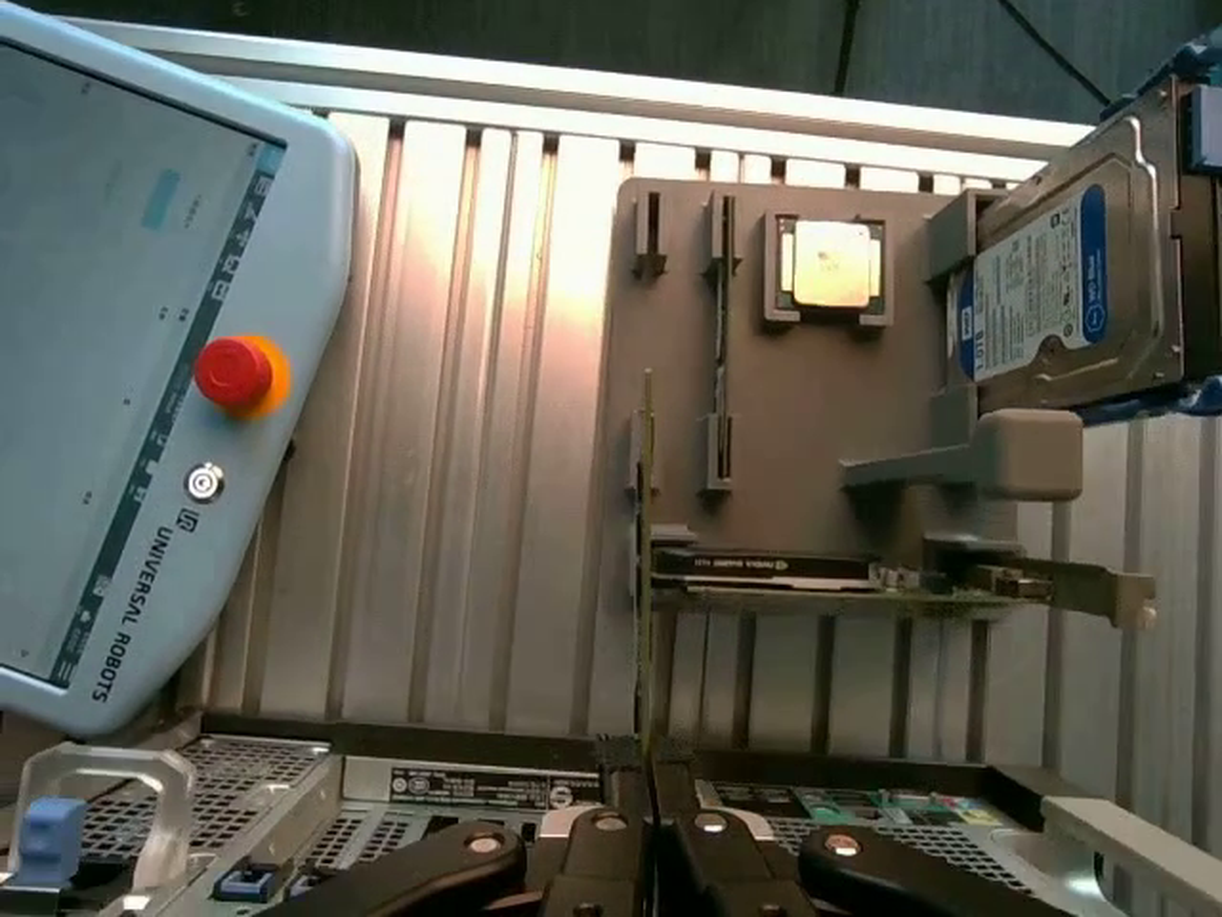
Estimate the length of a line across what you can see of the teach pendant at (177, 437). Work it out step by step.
True size: about 27.2 cm
Edges: (177, 65), (177, 667)
Size in pixels = 667 - 65 = 602 px
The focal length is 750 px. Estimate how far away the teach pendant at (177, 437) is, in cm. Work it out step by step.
Distance from the camera = focal length * true size / size in pixels = 750 * 27.2 / 602 = 33.9 cm
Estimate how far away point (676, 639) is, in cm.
37.3
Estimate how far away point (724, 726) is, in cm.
37.0
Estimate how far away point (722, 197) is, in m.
0.359
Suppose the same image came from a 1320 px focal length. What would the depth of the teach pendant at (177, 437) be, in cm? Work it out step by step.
Distance from the camera = focal length * true size / size in pixels = 1320 * 27.2 / 602 = 59.6 cm
